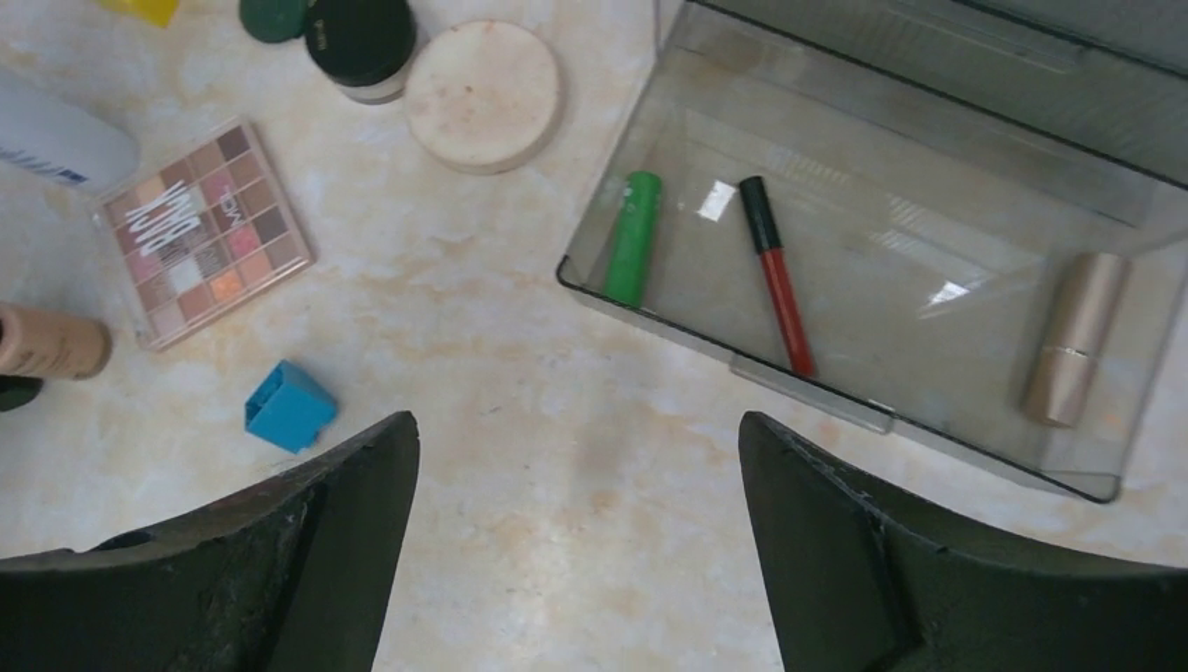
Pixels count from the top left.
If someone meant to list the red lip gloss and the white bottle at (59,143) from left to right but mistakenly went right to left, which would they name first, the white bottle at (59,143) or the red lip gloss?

the red lip gloss

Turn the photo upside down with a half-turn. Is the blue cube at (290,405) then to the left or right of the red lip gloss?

right

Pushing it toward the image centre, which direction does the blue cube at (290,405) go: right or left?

right

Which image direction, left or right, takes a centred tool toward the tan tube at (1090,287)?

right

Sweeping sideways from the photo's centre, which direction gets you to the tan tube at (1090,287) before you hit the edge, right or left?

right

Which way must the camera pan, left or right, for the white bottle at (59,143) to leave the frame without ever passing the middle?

right

